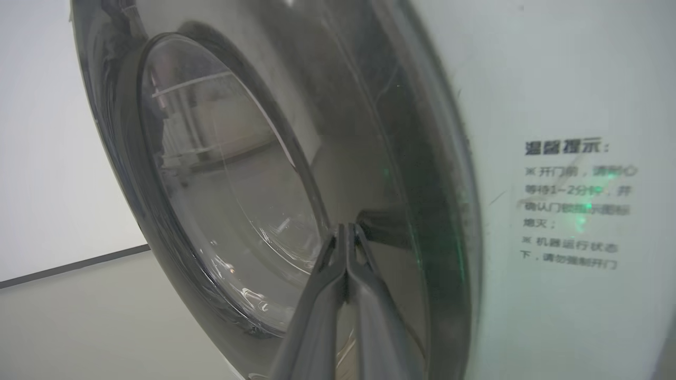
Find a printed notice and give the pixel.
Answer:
(575, 206)

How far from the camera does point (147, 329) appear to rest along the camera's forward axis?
74.7 cm

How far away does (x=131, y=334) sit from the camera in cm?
74.6

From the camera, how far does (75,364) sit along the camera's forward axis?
701 mm

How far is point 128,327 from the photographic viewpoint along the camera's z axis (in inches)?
29.98
